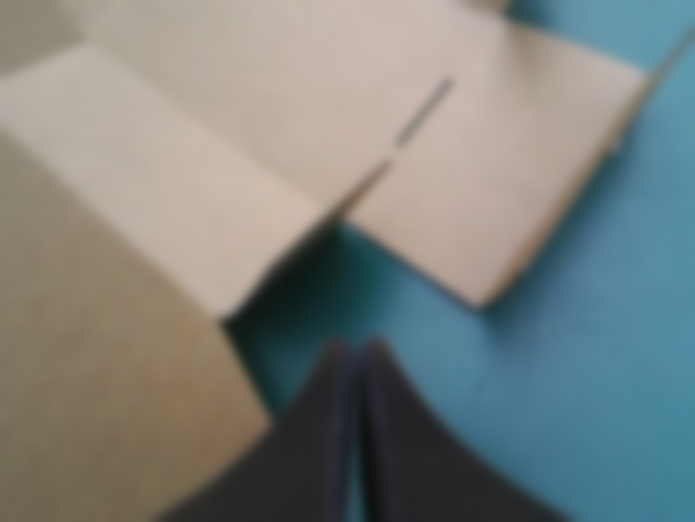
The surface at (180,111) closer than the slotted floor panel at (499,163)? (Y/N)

N

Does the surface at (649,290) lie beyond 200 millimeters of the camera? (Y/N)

Y

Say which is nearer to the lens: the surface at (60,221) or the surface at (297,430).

surface at (297,430)

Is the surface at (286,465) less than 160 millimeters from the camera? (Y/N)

Y

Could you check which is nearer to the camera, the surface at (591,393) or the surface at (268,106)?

surface at (591,393)

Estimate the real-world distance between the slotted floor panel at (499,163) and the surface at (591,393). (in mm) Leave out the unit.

140

